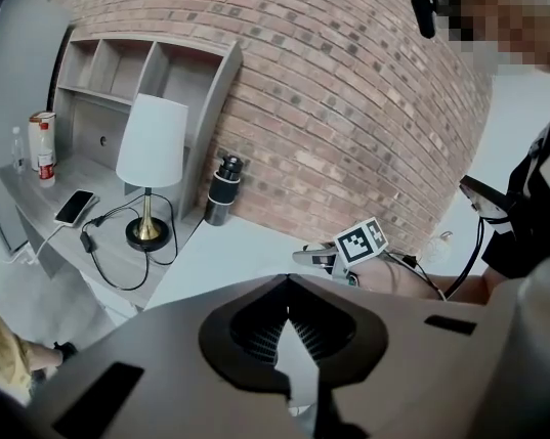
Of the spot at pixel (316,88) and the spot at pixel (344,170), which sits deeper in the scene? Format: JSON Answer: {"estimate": "spot at pixel (344,170)"}
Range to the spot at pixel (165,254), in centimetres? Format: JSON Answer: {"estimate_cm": 39.8}
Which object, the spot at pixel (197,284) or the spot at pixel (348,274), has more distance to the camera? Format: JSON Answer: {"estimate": "spot at pixel (197,284)"}
